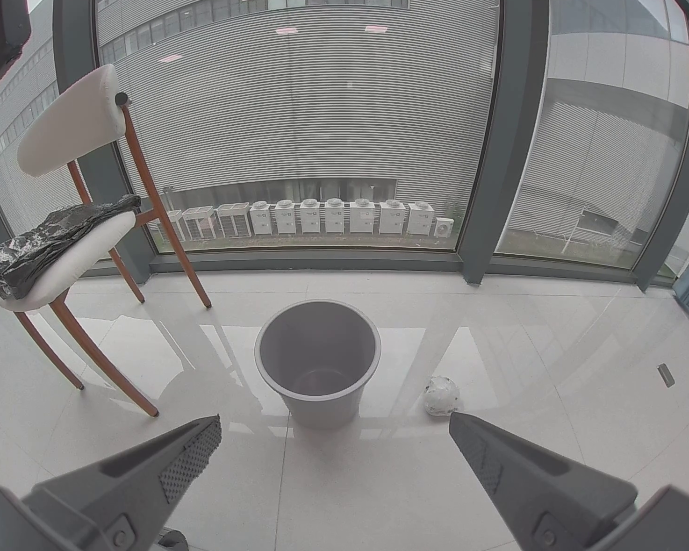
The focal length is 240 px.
[request] Estimate the distance from the camera to point (390, 89). I need it in cm. A rough figure will do. Use a full sentence.
[reply] In this image, the depth of point (390, 89) is roughly 65cm.
[request] How far away from the viewer does point (535, 204) sit, in cm? A rough figure will do. Use a full sentence.
[reply] The camera sees point (535, 204) at a depth of 84cm.
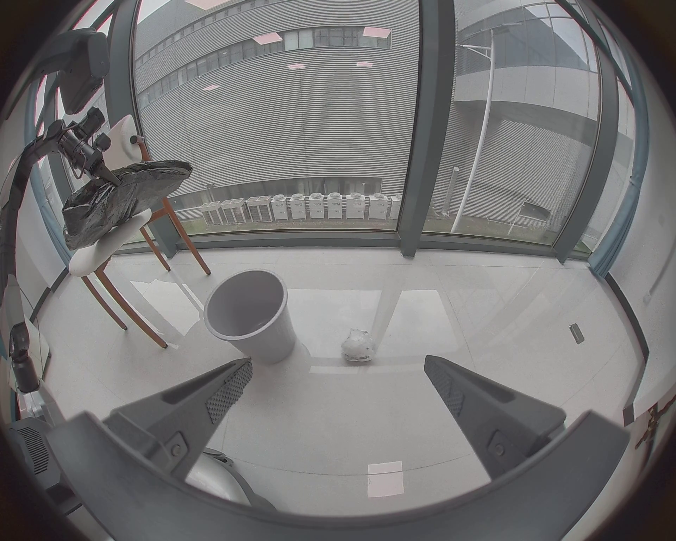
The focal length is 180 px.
[request] Estimate the distance from the camera to point (274, 349). I need it in cm. A rough figure will do. Use a full sentence.
[reply] In this image, the depth of point (274, 349) is roughly 45cm.
[request] How far away from the viewer does point (235, 259) sit, in cm? A rough figure will do. Use a full sentence.
[reply] The camera sees point (235, 259) at a depth of 88cm.
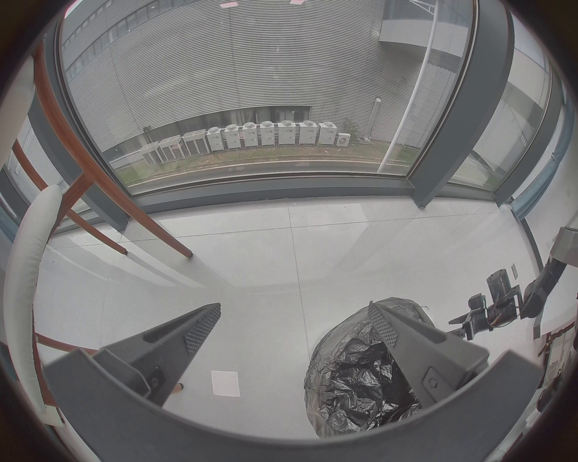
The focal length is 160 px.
[request] Estimate the distance from the camera to point (178, 306). I need it in cm. A rough figure will do. Use a full sentence.
[reply] In this image, the depth of point (178, 306) is roughly 39cm.
[request] How far away from the viewer does point (284, 137) sit, in cm? A rough figure will do. Use a full sentence.
[reply] The camera sees point (284, 137) at a depth of 47cm.
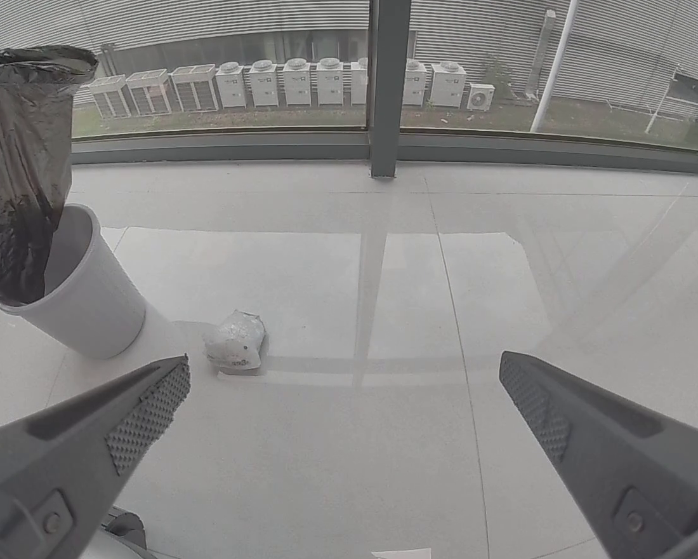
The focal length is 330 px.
[request] Estimate the distance from the camera to point (391, 477). I need it in cm. A rough figure will do. Use a full sentence.
[reply] In this image, the depth of point (391, 477) is roughly 48cm.
[request] How far away from the viewer does point (561, 316) sit, in cm? A rough figure will do. Use a full sentence.
[reply] The camera sees point (561, 316) at a depth of 60cm.
